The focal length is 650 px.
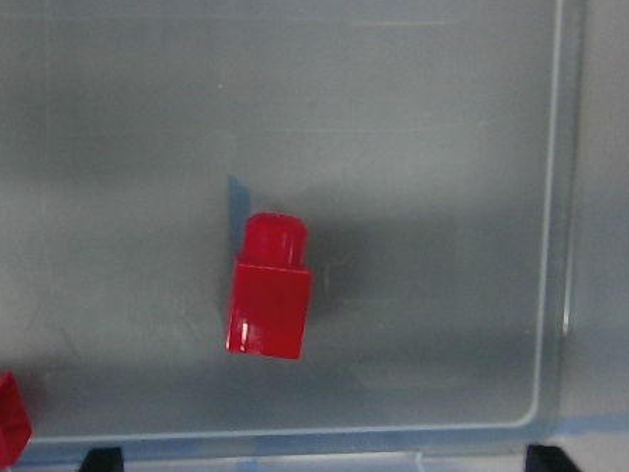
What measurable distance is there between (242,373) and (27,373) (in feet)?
0.317

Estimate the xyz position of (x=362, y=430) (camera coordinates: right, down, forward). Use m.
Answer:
(0.023, 0.093, 0.317)

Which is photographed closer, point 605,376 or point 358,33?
point 358,33

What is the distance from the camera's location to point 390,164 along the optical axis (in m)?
0.298

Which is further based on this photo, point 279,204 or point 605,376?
point 605,376

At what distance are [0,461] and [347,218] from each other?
17.8 cm

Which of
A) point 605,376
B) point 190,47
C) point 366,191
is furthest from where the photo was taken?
point 605,376

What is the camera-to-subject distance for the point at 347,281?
0.304 m

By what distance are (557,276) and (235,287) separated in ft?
0.514

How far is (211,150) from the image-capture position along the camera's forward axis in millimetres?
286

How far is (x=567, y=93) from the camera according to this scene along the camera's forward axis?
0.998 ft

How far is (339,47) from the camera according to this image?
0.287 meters

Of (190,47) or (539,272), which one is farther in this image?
(539,272)

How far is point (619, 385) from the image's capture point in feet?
1.087

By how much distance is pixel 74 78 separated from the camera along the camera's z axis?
0.896ft

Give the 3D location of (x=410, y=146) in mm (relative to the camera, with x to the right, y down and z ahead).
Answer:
(43, -41, 298)

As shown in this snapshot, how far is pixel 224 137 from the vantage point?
0.286 metres

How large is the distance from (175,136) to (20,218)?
7.7 centimetres

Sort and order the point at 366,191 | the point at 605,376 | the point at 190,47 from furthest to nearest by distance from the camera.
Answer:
the point at 605,376 → the point at 366,191 → the point at 190,47

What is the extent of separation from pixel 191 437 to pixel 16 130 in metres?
0.159

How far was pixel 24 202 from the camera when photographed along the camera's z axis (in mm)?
278

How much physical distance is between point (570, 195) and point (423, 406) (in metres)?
0.121

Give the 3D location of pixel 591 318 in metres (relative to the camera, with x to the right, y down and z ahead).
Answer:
(0.133, 0.040, 0.323)
